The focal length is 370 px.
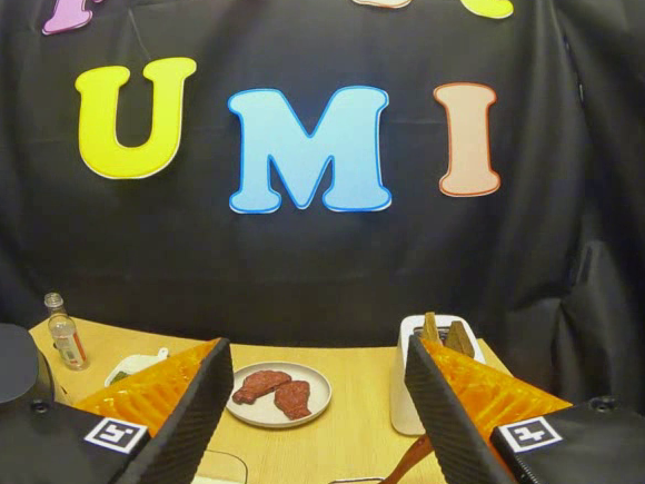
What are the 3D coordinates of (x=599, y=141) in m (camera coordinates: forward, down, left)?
(0.690, -0.265, -0.733)

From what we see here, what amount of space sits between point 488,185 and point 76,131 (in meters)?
1.038

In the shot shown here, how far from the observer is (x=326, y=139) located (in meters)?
0.742

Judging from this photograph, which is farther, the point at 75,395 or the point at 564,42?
the point at 564,42

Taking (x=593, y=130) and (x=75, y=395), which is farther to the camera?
(x=593, y=130)

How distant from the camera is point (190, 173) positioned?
0.741 metres

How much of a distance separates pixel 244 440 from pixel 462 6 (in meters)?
1.174

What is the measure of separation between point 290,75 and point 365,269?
0.530 meters

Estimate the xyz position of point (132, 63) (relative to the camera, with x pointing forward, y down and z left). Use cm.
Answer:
(65.7, -46.2, 45.7)

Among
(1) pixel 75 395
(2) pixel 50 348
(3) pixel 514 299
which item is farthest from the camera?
(3) pixel 514 299

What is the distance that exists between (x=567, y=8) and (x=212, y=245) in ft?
4.034

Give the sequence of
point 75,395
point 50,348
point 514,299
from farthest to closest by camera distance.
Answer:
point 514,299
point 50,348
point 75,395

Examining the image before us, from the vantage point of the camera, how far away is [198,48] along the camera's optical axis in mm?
664

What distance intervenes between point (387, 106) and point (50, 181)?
877 millimetres

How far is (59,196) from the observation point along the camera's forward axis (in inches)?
28.67

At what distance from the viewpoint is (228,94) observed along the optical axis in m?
0.701

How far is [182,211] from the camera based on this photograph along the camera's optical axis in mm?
763

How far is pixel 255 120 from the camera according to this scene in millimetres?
721

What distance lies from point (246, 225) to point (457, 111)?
0.577 metres

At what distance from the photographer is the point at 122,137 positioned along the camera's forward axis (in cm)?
70.4

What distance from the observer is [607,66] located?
1.882ft

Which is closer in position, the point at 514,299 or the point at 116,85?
the point at 116,85

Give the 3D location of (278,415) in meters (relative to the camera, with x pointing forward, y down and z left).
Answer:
(0.550, 0.345, 0.074)
